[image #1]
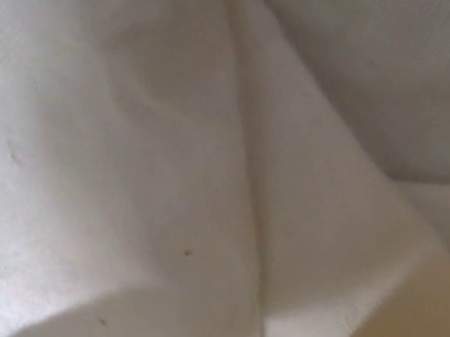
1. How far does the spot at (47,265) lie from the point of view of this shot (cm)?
10.6
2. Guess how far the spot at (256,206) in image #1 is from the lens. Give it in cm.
8.8
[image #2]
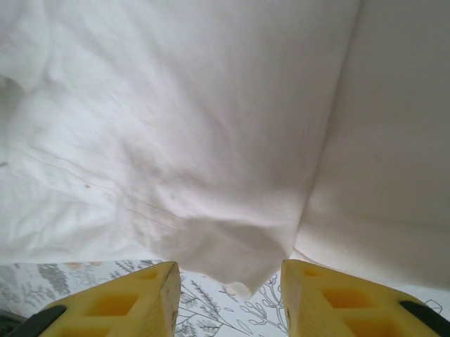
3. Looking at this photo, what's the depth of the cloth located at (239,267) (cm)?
12.7
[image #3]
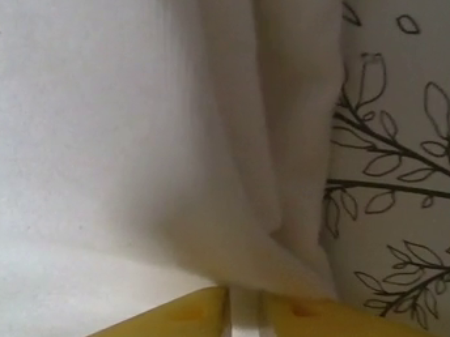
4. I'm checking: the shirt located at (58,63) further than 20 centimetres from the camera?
no
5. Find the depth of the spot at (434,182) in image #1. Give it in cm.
7.9
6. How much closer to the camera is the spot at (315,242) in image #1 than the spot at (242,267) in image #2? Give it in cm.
4.1
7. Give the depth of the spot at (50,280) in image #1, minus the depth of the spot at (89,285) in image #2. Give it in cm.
-14.0
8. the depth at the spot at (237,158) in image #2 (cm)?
12.2
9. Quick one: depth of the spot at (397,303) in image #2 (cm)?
6.2
